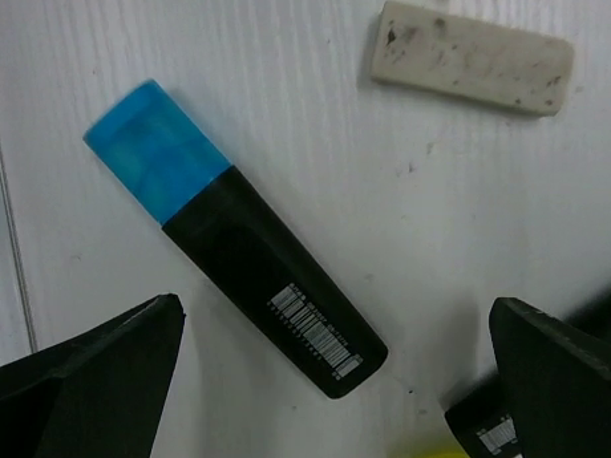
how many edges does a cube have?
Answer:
twelve edges
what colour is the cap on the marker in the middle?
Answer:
the cap is blue.
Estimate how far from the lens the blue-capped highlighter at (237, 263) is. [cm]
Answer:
~14.6 cm
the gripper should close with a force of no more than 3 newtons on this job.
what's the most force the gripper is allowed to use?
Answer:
3 newtons
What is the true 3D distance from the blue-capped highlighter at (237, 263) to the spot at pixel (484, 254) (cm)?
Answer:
~7.5 cm
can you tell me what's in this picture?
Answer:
a capped marker with a barcode lies on a pale surface between two dark gripper fingers, with a smudged block that looks like an eraser near the top and another barcoded object partly hidden at the lower right.
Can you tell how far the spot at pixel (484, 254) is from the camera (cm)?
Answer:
~15.8 cm
